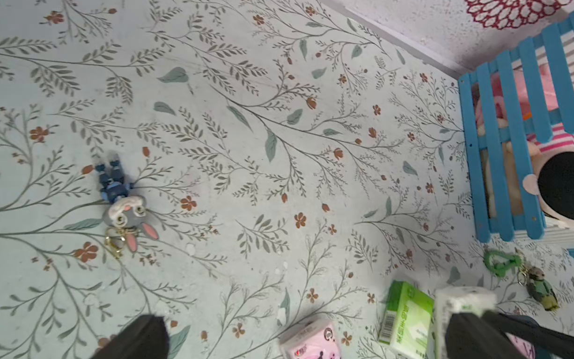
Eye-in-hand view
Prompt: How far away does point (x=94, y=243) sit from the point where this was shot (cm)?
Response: 29.5 centimetres

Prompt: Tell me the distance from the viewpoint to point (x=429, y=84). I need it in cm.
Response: 54.4 centimetres

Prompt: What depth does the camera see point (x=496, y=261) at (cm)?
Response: 50.8 centimetres

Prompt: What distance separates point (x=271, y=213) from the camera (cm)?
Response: 36.7 centimetres

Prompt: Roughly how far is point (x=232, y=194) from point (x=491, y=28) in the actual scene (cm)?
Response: 53.8 centimetres

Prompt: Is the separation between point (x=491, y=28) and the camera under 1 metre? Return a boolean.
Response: True

